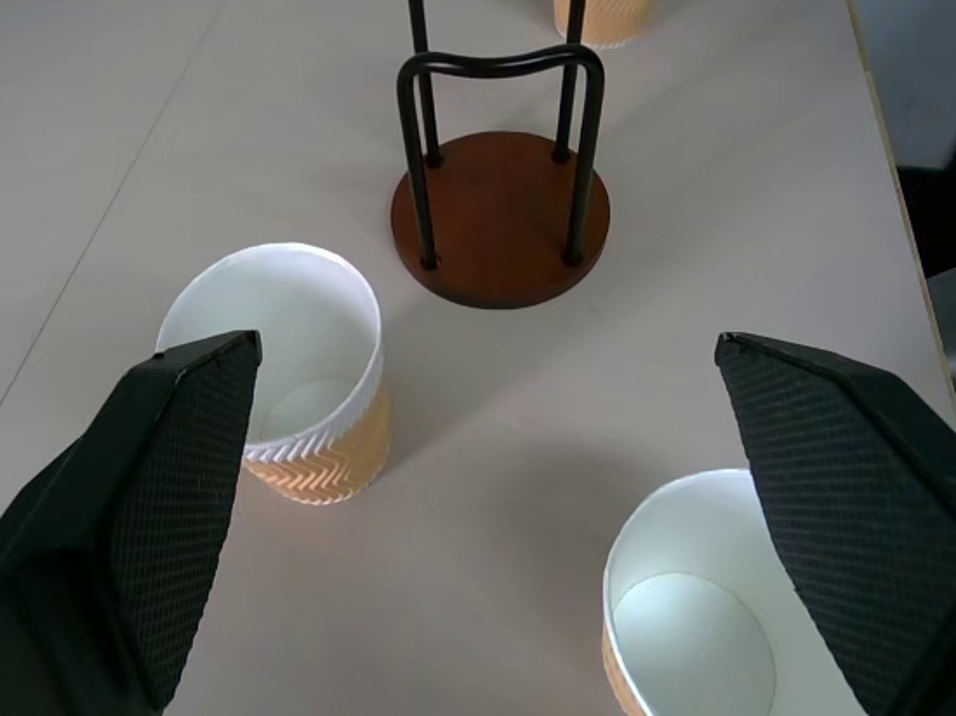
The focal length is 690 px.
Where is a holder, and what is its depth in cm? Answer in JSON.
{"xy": [504, 190], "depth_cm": 33.4}
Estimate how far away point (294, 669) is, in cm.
24.0
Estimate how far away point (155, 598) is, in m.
0.067
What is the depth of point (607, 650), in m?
0.170
